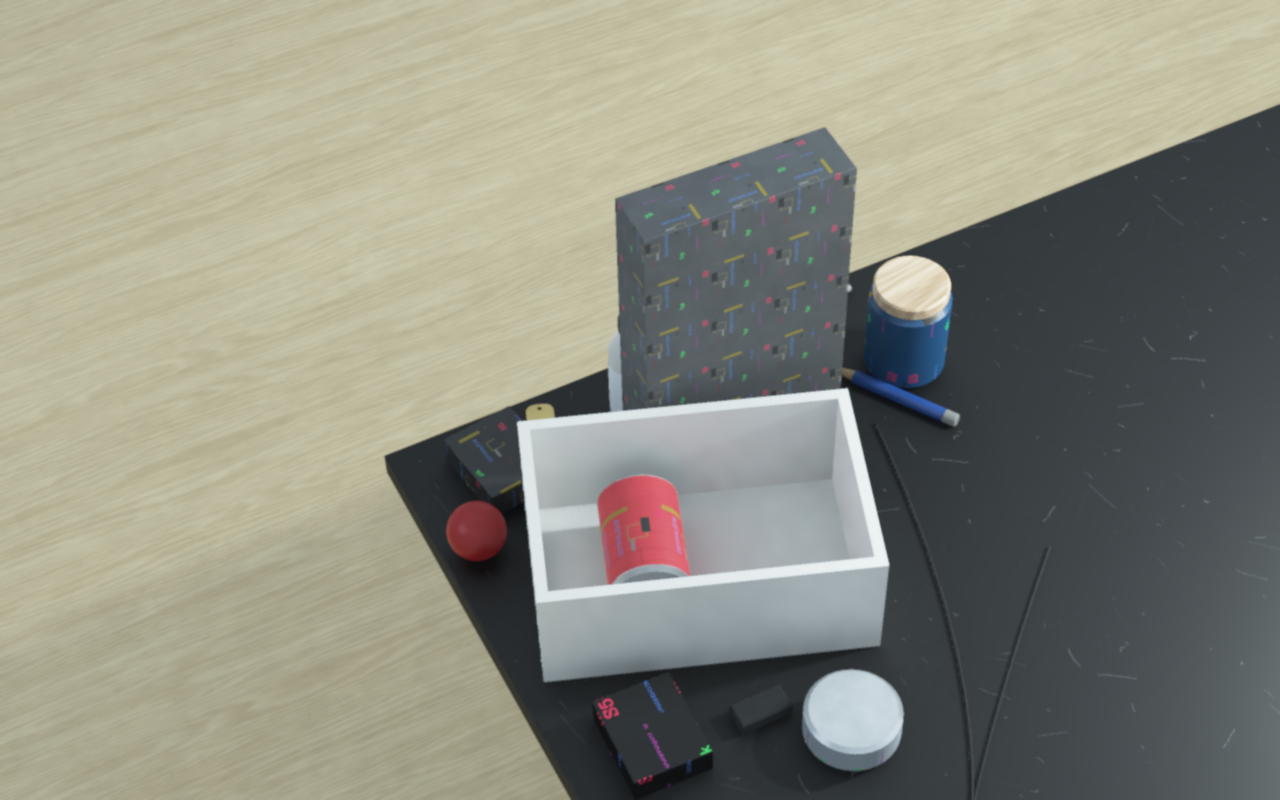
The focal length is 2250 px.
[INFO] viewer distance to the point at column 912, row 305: 2.1 m.
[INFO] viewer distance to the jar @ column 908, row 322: 2.1 m.
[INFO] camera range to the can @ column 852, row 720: 1.9 m.
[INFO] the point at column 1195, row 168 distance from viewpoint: 2.4 m.
